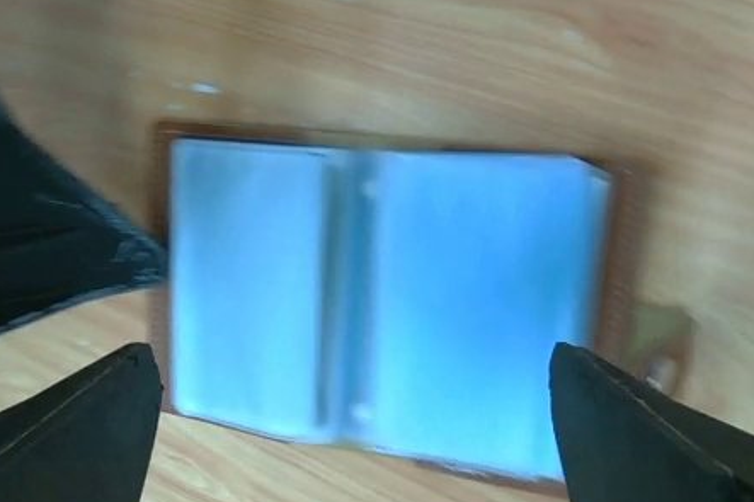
1. To center the gripper on the brown card holder at <645, 330>, go left or right?
right
2. If we only count the gripper's forward direction, how far is the brown card holder at <645, 330> from the fingertips?
1.7 in
